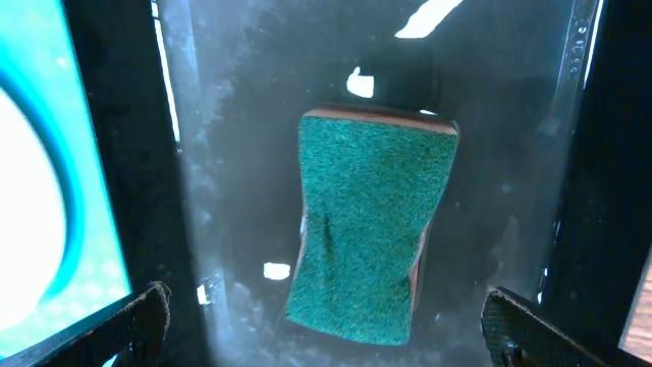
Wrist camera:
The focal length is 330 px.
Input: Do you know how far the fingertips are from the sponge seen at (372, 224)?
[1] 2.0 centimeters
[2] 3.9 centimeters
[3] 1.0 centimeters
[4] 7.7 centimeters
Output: [2] 3.9 centimeters
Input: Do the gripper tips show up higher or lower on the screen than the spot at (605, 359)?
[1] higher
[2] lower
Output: [1] higher
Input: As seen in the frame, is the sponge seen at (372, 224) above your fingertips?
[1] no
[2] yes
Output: [2] yes
